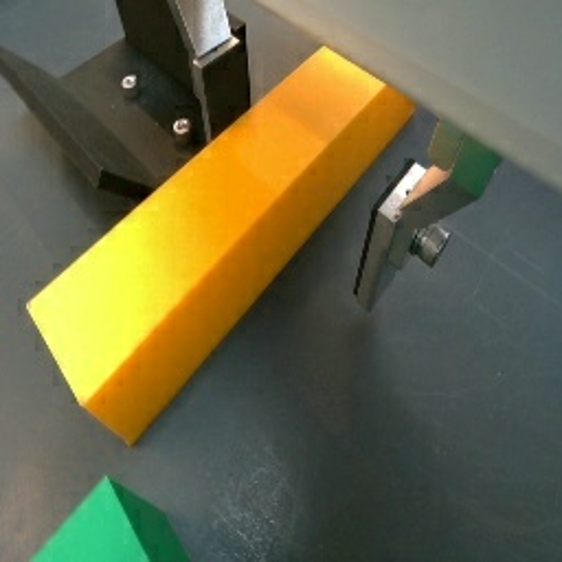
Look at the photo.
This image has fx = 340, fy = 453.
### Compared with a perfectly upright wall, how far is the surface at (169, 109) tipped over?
90 degrees

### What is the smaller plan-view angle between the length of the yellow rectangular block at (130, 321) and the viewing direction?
45 degrees

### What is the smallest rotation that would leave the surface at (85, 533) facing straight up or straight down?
0 degrees

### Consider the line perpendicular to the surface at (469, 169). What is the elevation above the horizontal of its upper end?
3 degrees

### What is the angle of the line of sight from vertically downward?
34 degrees

